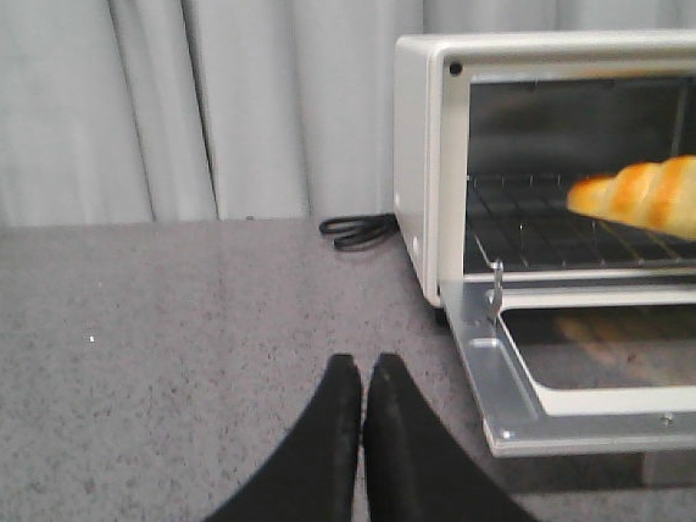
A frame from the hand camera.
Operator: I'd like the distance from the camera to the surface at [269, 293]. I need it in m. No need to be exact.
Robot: The surface at [269, 293] has a depth from the camera of 0.51 m.
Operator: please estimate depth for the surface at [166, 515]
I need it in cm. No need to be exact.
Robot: The estimated depth of the surface at [166, 515] from the camera is 29 cm.
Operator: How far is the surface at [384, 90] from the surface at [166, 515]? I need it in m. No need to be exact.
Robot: A straight line from the surface at [384, 90] to the surface at [166, 515] would be 0.48 m long.
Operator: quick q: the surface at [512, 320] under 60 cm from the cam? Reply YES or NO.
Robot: YES
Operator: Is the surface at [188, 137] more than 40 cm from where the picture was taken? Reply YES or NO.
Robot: YES
